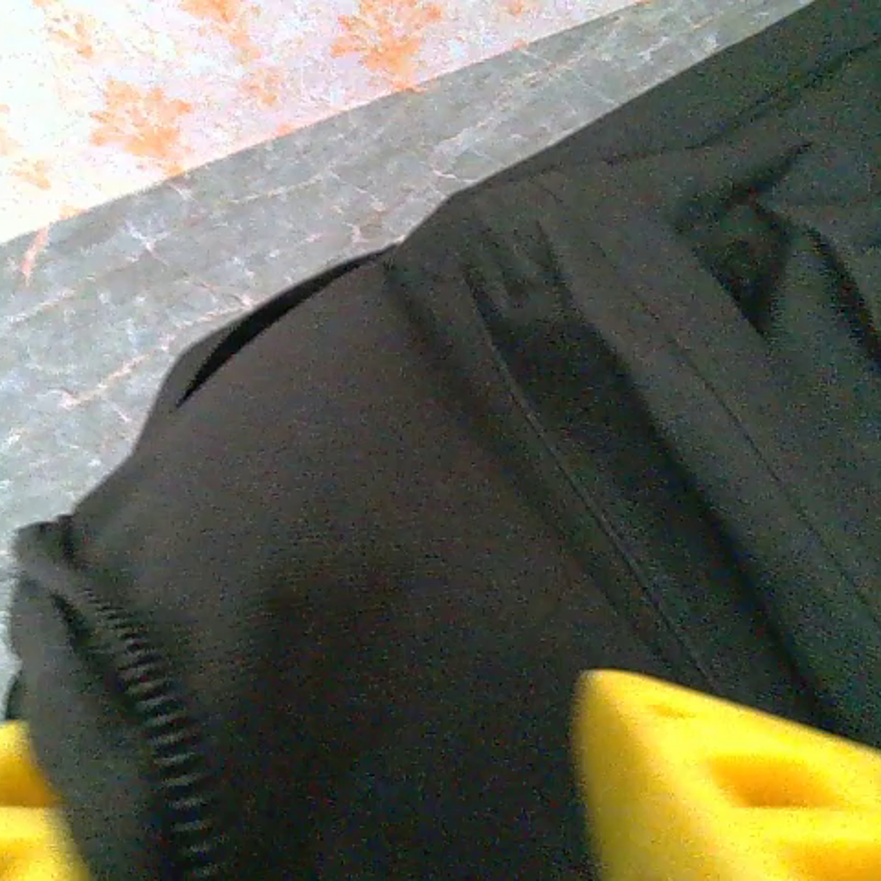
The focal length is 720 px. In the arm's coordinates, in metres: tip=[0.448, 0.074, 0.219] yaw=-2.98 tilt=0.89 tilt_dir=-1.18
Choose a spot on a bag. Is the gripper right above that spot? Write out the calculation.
Bag: at (643, 417)
Spot straight below the gripper: (544, 728)
Offset right in the picture ~ 0.042 m
Offset up in the picture ~ 0.076 m
Picture right, in the arm's axes = (cos(yaw), sin(yaw)) = (cos(-2.98), sin(-2.98)) = (-0.987, -0.161)
Picture up, in the arm's axes = (-sin(yaw), cos(yaw)) = (0.161, -0.987)
Move = offset right * picture right + offset up * picture up = 0.042 * (-0.987, -0.161) + 0.076 * (0.161, -0.987) = (-0.029, -0.082) m
Goal = tip + move = (0.448, 0.074) + (-0.029, -0.082) = (0.419, -0.008) m
Length of the move = sqrt((-0.029)**2 + (-0.082)**2) = 0.087 m
Lined up (within 0.02 m)? 0.087 >= 0.02, so no
